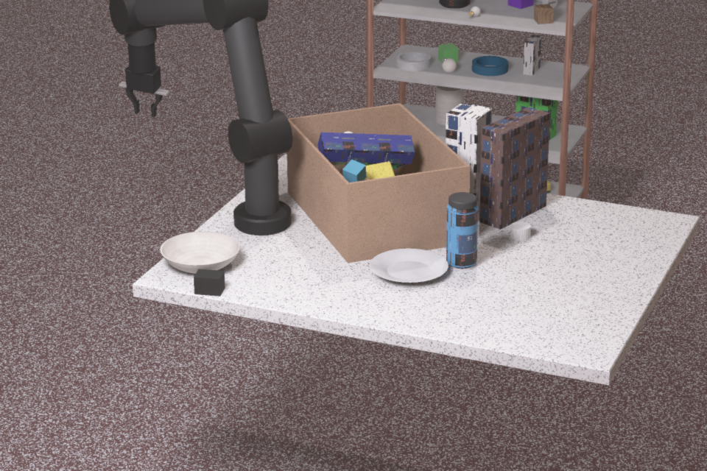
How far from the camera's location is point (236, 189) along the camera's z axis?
568.0 cm

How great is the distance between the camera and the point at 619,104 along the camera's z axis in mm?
6337

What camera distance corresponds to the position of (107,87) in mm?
6512

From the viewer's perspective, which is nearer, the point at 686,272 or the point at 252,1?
the point at 252,1

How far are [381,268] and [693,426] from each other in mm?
1133

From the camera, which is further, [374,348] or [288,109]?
[288,109]

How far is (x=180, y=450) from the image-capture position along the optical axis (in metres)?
4.287

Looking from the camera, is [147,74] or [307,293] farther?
[147,74]

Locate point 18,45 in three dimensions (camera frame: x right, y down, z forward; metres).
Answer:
(-1.260, -0.713, 6.934)

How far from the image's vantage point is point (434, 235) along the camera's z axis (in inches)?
145.80

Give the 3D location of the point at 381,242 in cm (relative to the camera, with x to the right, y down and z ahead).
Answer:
(5.5, 1.4, 366.6)

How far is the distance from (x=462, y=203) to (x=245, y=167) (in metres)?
0.476

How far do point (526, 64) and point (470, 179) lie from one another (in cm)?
118.4

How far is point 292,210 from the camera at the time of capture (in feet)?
12.771

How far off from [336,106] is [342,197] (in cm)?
273.3

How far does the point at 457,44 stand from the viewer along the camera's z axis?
692.2 cm

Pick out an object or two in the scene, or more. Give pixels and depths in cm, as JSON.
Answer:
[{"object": "block", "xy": [209, 282], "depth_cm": 351.9}, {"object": "cube", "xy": [354, 171], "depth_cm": 371.9}]

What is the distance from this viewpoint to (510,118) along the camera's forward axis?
12.427ft
